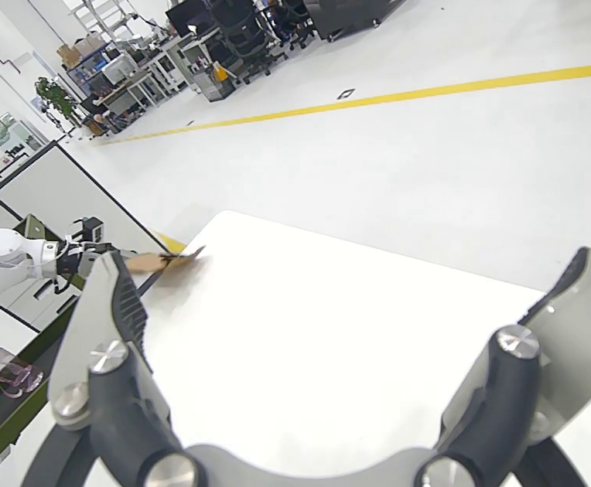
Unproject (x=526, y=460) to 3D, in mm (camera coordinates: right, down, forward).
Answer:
(50, 47, 74)

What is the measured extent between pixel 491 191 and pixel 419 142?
1.865 feet

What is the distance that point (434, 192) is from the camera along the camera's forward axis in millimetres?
1447

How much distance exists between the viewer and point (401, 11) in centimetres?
333.2

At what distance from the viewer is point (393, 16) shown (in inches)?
132.60

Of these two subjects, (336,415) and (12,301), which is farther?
(12,301)

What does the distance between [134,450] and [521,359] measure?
0.237 ft

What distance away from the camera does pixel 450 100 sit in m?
1.848

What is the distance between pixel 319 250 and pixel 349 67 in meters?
2.849

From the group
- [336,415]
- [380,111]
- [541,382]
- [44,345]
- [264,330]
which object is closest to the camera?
[541,382]

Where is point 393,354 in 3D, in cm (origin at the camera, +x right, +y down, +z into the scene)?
(10.3, 11.6, 38.7)

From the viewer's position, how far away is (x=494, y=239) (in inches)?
44.78

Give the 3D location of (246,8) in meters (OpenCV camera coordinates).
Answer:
(-0.484, -2.287, 3.447)

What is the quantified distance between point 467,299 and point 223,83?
13.249 ft

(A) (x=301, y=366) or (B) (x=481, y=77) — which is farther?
(B) (x=481, y=77)

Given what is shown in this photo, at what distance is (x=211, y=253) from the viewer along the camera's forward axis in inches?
29.22

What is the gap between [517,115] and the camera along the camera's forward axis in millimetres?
1486

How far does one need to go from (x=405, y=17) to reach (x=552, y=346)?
3.864m

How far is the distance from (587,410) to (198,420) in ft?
1.383

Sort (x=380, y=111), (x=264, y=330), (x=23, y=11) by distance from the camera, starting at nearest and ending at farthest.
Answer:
(x=264, y=330)
(x=380, y=111)
(x=23, y=11)

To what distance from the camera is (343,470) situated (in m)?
0.340

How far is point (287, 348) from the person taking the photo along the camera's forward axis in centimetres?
47.7

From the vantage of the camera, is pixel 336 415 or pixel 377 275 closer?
pixel 336 415
